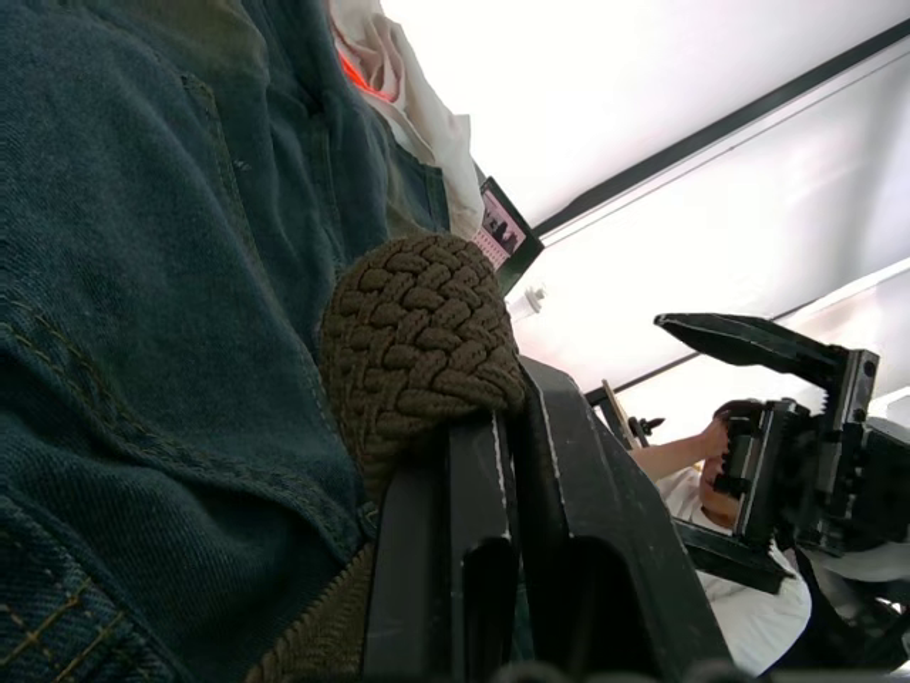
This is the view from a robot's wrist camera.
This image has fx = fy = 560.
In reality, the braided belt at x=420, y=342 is 30 mm wide.
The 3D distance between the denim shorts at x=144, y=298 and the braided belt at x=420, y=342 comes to 102 mm.
